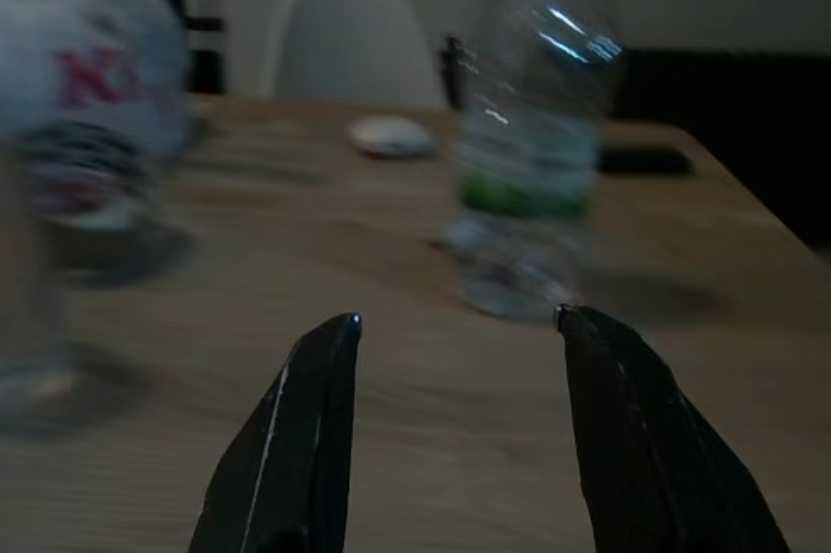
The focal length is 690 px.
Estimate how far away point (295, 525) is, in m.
0.066
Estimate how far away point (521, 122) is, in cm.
30.6
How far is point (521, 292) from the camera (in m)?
0.339
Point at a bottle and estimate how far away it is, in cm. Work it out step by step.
Position in the image: (541, 61)
Endpoints: (466, 56), (614, 86)
Size in pixels = sqrt((614 - 466)^2 + (86 - 56)^2) = 151 px
Real size: about 6.8 cm
Distance = focal length * real size / size in pixels = 690 * 6.8 / 151 = 31.1 cm
